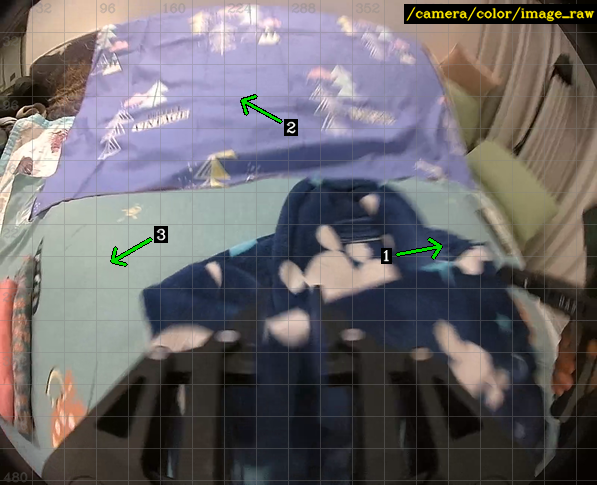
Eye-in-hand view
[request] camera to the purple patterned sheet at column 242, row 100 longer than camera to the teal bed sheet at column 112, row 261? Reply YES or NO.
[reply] YES
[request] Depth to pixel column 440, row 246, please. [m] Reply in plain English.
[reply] The range from the camera to pixel column 440, row 246 is 0.226 meters.
